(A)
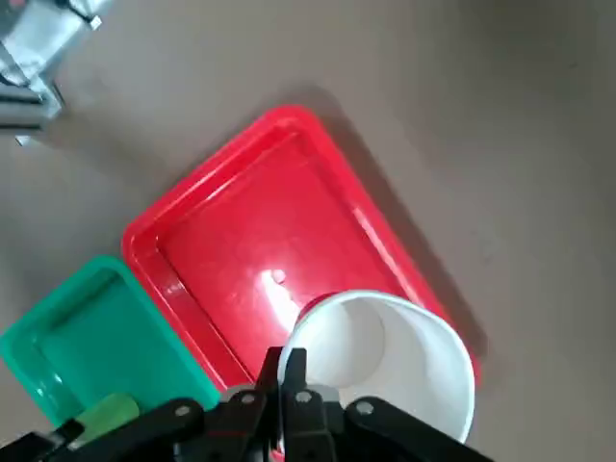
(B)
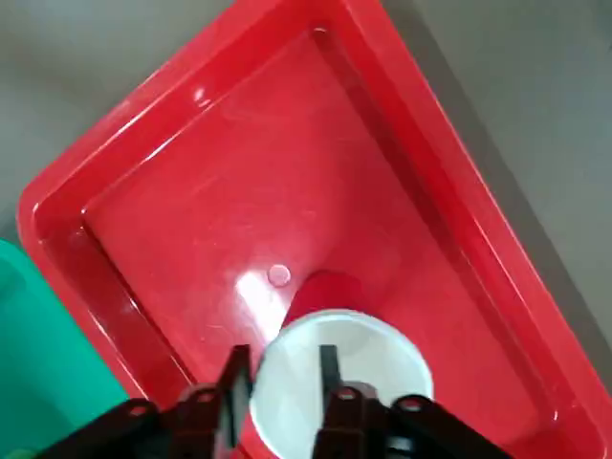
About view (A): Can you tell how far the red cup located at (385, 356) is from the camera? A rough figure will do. It's about 8 inches away.
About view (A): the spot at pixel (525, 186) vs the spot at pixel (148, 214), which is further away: Looks like the spot at pixel (148, 214).
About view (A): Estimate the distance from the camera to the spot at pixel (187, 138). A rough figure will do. About 15 inches.
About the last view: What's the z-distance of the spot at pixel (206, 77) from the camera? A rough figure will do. Around 8 inches.
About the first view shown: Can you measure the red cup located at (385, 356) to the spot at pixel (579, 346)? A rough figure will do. I get 10 inches.
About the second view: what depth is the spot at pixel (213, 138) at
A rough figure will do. Approximately 9 inches.
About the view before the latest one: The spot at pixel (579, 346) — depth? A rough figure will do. Approximately 14 inches.
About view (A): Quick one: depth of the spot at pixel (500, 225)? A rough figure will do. 13 inches from the camera.
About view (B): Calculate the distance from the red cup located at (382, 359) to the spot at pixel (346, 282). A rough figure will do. Somewhere around 3 inches.
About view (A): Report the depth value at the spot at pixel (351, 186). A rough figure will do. The spot at pixel (351, 186) sits about 13 inches away.
